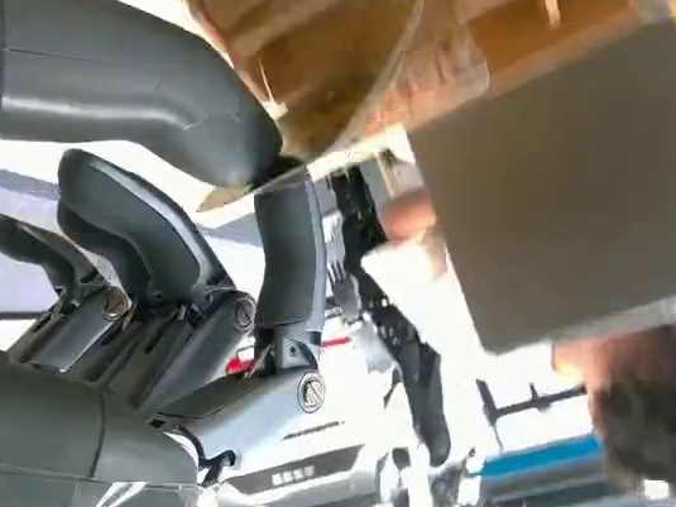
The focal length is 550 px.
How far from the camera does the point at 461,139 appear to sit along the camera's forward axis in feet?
1.02

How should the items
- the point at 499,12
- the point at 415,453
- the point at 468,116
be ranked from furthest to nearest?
the point at 415,453 → the point at 468,116 → the point at 499,12

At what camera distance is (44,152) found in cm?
39.8

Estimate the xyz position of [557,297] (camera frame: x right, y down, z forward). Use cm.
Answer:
(10.3, 2.1, 27.1)

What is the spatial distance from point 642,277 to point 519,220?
2.33 inches

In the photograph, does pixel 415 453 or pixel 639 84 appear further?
pixel 415 453

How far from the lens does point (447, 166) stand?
310 mm

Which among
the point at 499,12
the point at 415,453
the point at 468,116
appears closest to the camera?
the point at 499,12

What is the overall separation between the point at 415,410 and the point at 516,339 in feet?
5.62

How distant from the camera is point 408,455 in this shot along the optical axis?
1866 mm

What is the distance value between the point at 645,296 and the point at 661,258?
0.063ft

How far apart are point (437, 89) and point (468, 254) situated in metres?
0.12

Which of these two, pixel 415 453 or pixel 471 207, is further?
pixel 415 453

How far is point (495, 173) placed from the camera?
0.30 m

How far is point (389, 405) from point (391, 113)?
1.81 metres

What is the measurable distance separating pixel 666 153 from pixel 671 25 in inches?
2.91

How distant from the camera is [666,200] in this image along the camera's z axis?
27.0 centimetres

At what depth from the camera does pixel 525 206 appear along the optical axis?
289mm

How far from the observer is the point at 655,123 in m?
0.28

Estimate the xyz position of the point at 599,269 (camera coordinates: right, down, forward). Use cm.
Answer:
(12.0, 0.8, 26.9)

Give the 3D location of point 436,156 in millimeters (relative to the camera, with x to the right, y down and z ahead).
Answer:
(53, -54, 315)

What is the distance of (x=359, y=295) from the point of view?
1.99m
